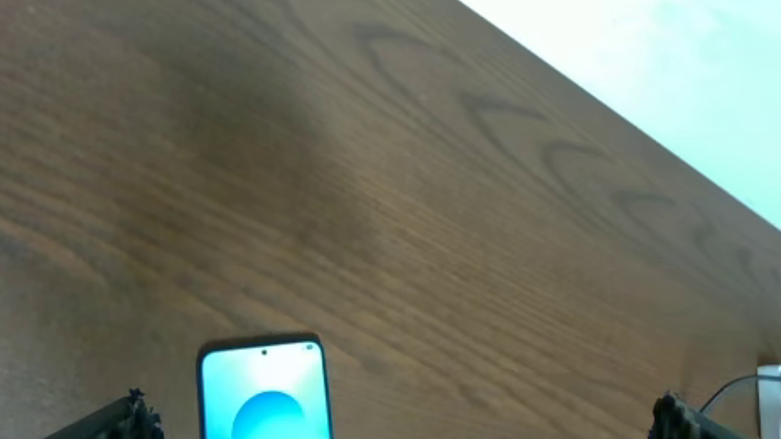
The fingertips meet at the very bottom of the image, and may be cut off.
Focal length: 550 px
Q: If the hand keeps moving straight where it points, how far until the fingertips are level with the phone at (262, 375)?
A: Estimated 18.2 cm.
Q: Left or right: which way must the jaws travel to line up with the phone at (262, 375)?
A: I'm going with left.
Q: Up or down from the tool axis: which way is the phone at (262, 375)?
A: It's down.
